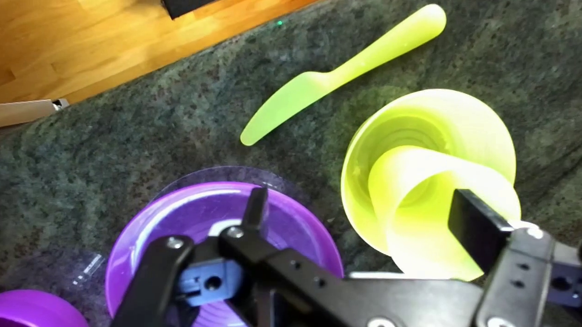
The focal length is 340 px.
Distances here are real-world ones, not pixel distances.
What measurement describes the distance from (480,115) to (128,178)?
257 mm

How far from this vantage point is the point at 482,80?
26.0 cm

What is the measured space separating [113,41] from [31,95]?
325 mm

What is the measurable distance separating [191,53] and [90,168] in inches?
36.85

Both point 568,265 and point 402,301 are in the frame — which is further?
point 568,265

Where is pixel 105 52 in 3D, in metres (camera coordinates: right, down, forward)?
(-0.592, -0.356, 1.090)

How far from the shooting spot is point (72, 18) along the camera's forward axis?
1.059 metres

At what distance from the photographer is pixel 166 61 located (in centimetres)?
110.6

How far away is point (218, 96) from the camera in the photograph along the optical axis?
0.251 metres

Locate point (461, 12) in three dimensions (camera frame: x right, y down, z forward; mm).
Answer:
(125, -110, 247)

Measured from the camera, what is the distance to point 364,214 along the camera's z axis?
255mm

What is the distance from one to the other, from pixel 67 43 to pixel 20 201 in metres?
1.038

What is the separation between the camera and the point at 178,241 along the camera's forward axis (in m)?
0.107

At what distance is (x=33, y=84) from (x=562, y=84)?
1351 millimetres

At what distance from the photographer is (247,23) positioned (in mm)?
1094

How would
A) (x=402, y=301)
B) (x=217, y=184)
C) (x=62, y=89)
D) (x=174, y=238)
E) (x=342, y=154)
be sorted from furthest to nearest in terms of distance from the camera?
(x=62, y=89)
(x=342, y=154)
(x=217, y=184)
(x=174, y=238)
(x=402, y=301)

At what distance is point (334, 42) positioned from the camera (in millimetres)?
247

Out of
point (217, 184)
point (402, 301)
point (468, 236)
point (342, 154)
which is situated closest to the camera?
point (402, 301)

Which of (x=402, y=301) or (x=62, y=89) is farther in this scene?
(x=62, y=89)

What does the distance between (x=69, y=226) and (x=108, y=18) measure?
1.024 m

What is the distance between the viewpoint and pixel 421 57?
0.253m

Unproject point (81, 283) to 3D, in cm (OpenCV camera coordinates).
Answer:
(-17.3, 9.9, 28.1)
